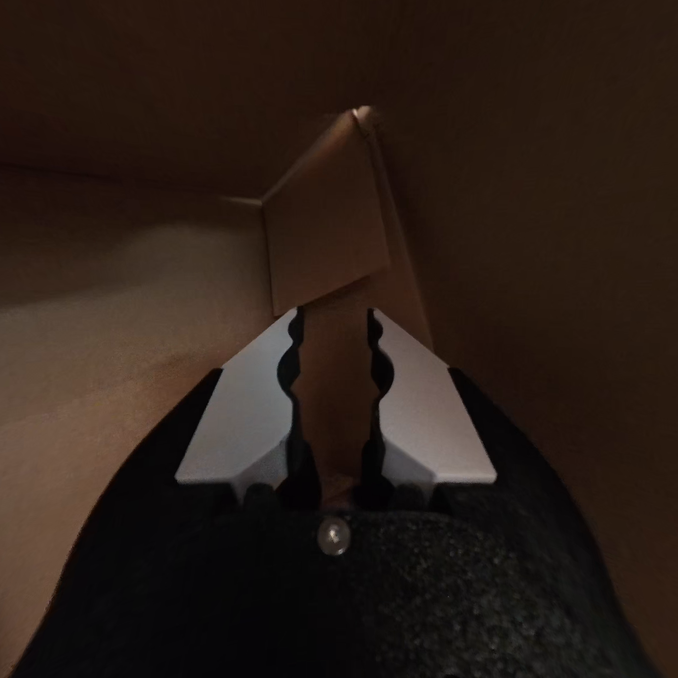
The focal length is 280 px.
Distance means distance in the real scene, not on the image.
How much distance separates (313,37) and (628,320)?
0.131m

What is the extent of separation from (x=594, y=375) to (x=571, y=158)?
0.186 feet

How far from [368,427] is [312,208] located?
0.143 meters

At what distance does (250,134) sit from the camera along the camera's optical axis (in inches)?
5.44

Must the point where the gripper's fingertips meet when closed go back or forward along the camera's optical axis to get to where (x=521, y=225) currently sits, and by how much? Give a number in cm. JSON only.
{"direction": "back", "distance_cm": 7.1}

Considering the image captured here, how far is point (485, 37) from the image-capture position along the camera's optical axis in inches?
2.79

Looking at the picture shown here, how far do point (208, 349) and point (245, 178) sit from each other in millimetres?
108

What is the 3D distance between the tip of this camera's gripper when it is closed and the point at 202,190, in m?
0.116

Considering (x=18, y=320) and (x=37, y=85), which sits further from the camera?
(x=18, y=320)

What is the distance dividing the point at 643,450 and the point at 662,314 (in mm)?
41

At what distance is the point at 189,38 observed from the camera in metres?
0.086

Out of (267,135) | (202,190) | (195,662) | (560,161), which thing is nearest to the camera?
(195,662)

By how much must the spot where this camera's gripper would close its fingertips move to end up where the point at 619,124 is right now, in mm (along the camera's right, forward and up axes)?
(57, -96, 27)

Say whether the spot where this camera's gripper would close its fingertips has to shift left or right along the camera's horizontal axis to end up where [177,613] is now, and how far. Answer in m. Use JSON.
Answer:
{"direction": "left", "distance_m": 0.022}

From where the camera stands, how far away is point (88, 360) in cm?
12.9

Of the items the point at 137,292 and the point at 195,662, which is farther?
the point at 137,292

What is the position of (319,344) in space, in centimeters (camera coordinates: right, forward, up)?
(-1.4, 20.1, -0.4)

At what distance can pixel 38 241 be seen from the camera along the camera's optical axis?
0.387ft

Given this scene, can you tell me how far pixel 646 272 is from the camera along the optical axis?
0.200 feet

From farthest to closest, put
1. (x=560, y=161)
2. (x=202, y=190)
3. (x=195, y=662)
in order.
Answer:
(x=202, y=190) → (x=560, y=161) → (x=195, y=662)

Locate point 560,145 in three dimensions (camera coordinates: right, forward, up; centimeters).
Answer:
(5.1, 6.6, 4.5)

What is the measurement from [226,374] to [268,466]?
0.035 meters

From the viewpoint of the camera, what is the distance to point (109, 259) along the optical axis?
0.137 m

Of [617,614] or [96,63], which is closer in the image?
[617,614]

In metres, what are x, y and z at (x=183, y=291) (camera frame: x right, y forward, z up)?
(-0.091, 0.168, 0.028)

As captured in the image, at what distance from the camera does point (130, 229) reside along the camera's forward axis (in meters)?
0.144

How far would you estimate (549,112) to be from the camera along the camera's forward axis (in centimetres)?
6.5
